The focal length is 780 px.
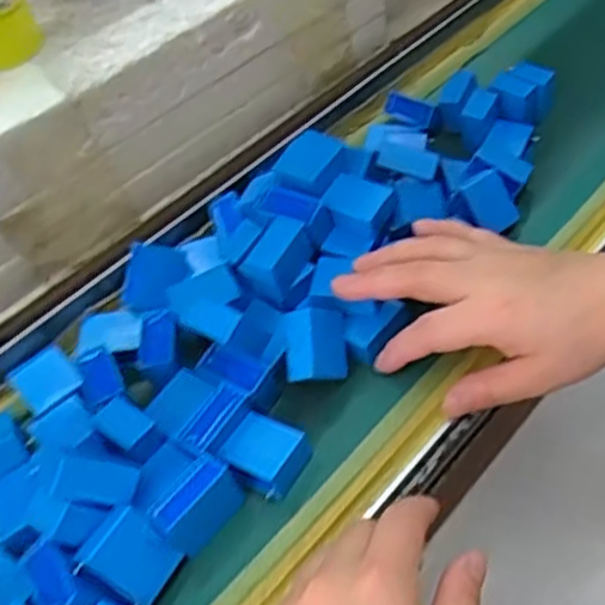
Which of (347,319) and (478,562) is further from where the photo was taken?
(347,319)

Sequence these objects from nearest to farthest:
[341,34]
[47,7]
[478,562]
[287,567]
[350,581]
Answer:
1. [350,581]
2. [478,562]
3. [287,567]
4. [47,7]
5. [341,34]

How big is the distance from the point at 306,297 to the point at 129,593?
0.539 ft

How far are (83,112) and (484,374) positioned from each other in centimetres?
32.0

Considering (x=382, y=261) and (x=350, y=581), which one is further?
(x=382, y=261)

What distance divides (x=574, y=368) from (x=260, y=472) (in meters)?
0.16

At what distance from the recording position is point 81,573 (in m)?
0.36

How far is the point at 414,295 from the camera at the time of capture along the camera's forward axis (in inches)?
15.75

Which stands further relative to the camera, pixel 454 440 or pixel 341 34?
pixel 341 34

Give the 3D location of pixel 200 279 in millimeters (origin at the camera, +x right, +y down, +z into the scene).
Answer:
(-55, -14, 446)

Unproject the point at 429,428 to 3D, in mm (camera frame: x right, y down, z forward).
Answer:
(66, 64, 407)

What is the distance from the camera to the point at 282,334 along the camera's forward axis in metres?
0.42

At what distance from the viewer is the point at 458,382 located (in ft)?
1.31

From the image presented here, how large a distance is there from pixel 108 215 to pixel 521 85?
12.41 inches

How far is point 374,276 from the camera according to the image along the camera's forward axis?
409mm

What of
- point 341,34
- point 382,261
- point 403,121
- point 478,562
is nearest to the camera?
point 478,562

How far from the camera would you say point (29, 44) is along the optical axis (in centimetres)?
53.9

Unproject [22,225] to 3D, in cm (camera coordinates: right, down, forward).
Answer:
(-18.6, -5.4, 56.0)

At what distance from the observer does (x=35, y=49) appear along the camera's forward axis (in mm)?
544

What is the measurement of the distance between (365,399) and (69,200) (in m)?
0.28

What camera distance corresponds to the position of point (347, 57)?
2.278 feet

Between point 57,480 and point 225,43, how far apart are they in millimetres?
351

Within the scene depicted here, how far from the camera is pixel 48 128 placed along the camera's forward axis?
0.53 m
